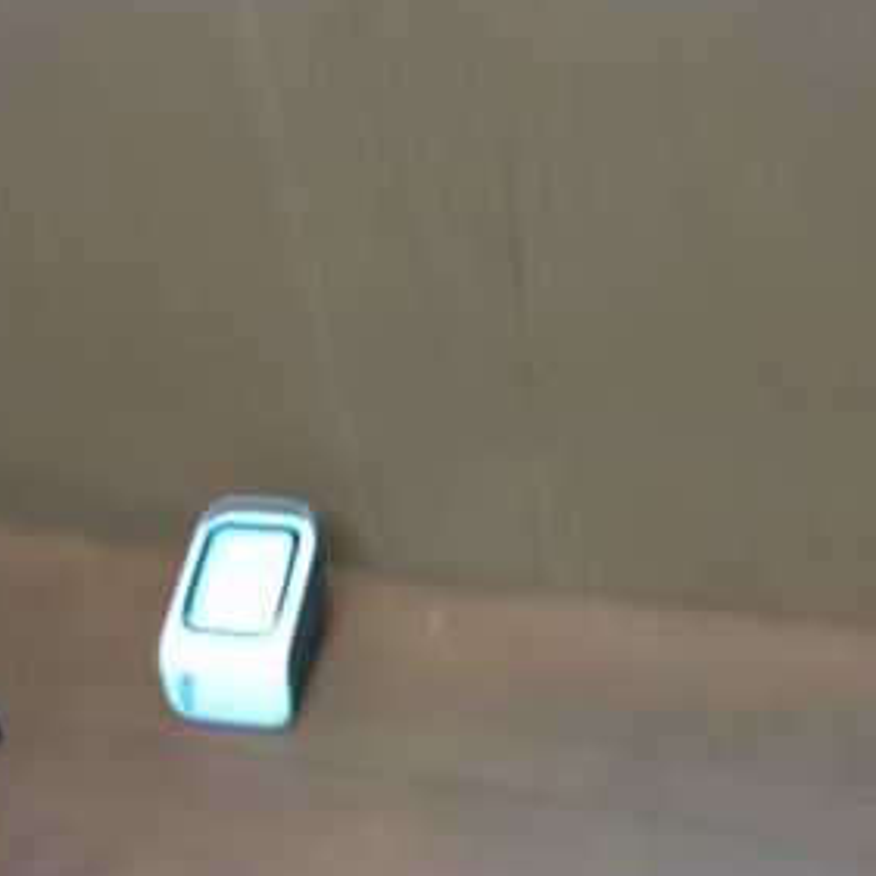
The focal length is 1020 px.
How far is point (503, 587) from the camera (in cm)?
76.8
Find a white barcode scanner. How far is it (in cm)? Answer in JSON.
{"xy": [247, 612], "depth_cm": 67.5}
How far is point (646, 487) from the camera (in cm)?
67.9
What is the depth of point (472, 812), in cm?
61.9
